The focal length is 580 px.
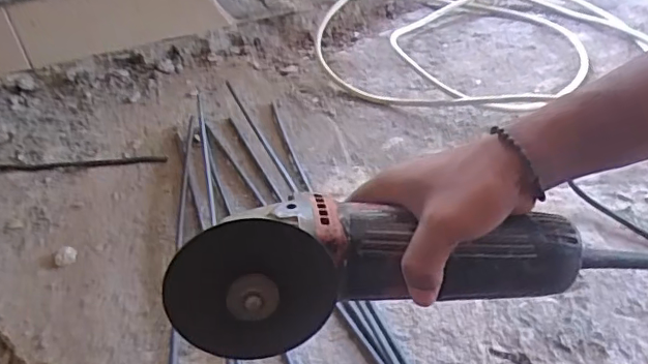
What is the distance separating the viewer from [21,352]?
54.3 cm

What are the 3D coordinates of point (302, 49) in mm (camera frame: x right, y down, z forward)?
(-34, -213, 932)

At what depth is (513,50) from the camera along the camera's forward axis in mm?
852

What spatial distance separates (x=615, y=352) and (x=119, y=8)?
0.768 meters

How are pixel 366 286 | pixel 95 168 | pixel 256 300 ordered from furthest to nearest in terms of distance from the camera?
pixel 95 168, pixel 366 286, pixel 256 300

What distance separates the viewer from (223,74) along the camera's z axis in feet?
2.865

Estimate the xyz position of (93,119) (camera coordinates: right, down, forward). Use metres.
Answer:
(-0.319, -0.087, 0.806)

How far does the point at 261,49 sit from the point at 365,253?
2.053ft

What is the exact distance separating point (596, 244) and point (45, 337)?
0.550 metres

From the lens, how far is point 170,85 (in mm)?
850

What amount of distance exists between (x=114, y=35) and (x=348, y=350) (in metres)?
0.613

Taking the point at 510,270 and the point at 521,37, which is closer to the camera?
the point at 510,270

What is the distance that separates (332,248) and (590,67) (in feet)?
2.001

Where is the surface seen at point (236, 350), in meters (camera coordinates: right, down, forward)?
(-0.052, 0.101, 0.347)

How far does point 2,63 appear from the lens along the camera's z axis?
84.6 centimetres

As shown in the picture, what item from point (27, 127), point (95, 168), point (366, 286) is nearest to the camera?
point (366, 286)

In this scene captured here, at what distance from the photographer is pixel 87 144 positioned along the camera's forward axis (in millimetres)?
767

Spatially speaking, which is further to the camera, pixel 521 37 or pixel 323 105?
pixel 521 37

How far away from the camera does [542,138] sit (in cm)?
35.6

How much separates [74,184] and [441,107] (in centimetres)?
46.9

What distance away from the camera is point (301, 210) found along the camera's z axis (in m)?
0.361

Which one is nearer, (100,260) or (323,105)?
(100,260)

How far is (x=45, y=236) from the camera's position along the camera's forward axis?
648 millimetres
